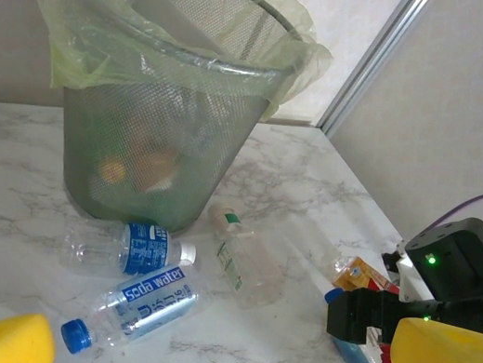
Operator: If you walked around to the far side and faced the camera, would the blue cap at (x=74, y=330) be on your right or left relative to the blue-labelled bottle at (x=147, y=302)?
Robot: Right
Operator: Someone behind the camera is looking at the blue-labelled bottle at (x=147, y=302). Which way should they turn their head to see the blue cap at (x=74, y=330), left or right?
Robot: Left
